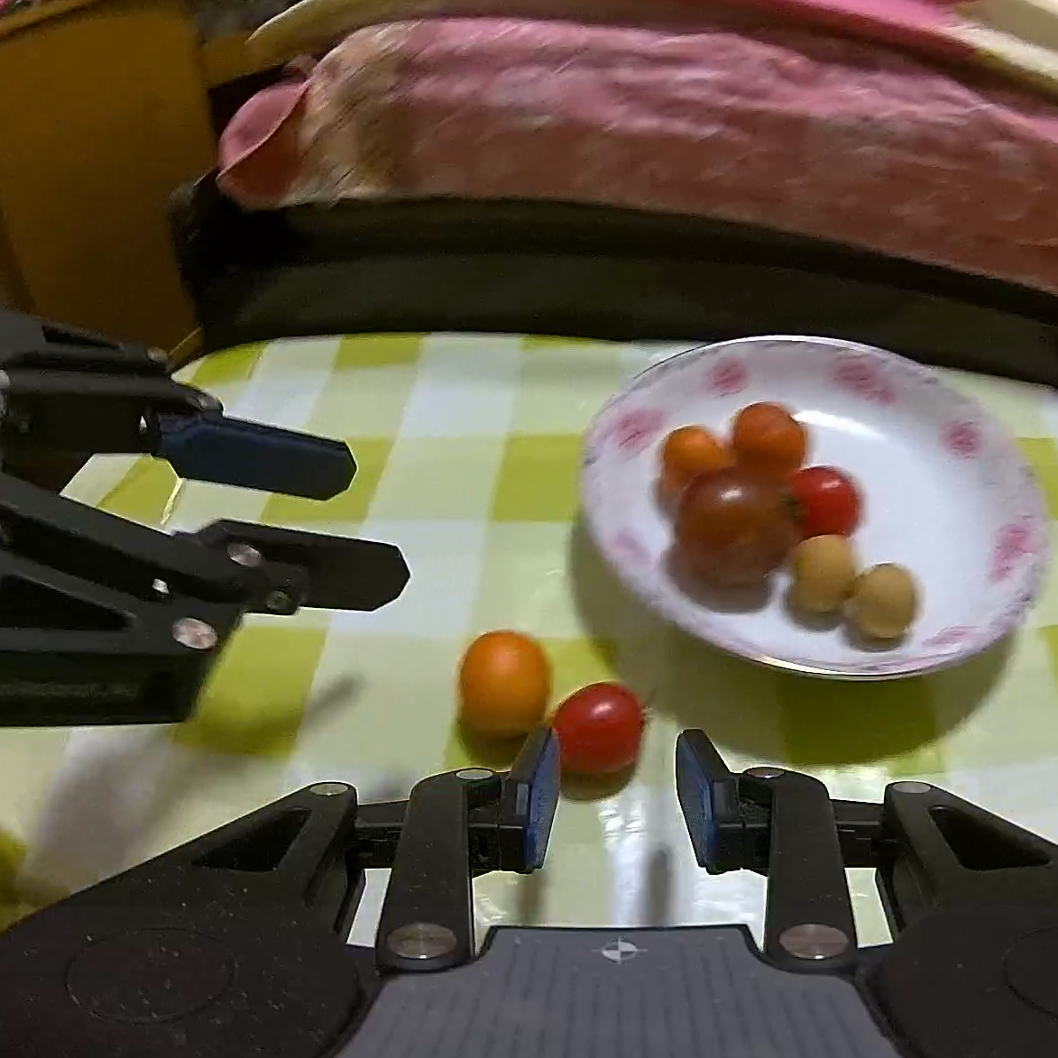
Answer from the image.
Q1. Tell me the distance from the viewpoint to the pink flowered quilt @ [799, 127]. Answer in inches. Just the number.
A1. 10.2

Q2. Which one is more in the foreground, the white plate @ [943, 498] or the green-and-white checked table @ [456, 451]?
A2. white plate

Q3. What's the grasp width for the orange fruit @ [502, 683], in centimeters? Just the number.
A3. 2.9

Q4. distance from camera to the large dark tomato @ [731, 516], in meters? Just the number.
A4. 0.217

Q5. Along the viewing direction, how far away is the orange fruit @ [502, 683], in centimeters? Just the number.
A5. 20.0

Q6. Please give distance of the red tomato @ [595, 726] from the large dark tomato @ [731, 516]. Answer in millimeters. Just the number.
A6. 81

